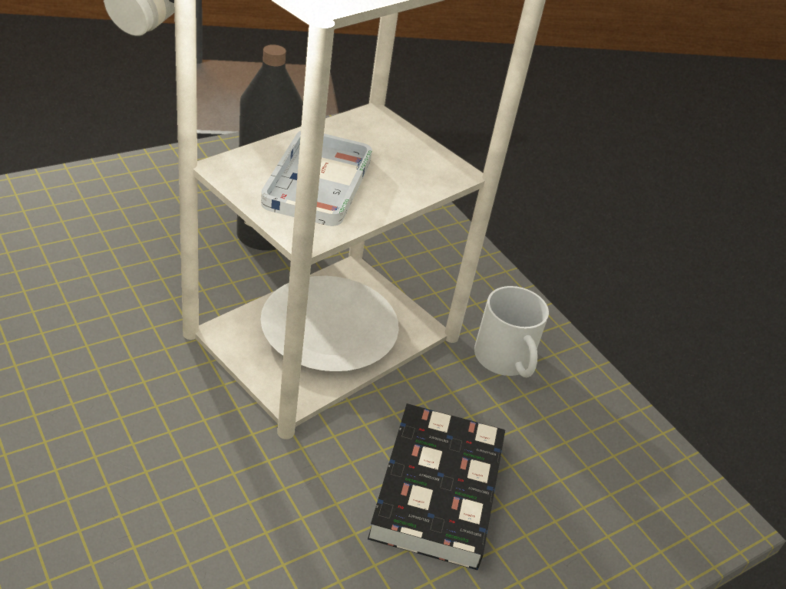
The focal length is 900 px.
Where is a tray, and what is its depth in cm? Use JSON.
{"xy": [334, 179], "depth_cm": 105.2}
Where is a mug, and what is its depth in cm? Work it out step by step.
Location: (507, 340)
Edges: (501, 373), (521, 288)
Size in pixels = sqrt((521 - 501)**2 + (373 - 288)**2) = 87 px
True size ~ 12.3 cm
Distance from the camera = focal length * true size / size in pixels = 900 * 12.3 / 87 = 127.2 cm
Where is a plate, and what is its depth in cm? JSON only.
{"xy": [335, 324], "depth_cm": 125.4}
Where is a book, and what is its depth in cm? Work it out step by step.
Location: (439, 487)
Edges: (387, 470), (492, 500)
Size in pixels = sqrt((492 - 387)**2 + (500 - 470)**2) = 109 px
True size ~ 12.7 cm
Distance from the camera = focal length * true size / size in pixels = 900 * 12.7 / 109 = 104.9 cm
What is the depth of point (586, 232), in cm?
315.7
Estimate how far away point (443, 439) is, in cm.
110.1
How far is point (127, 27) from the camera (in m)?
1.222
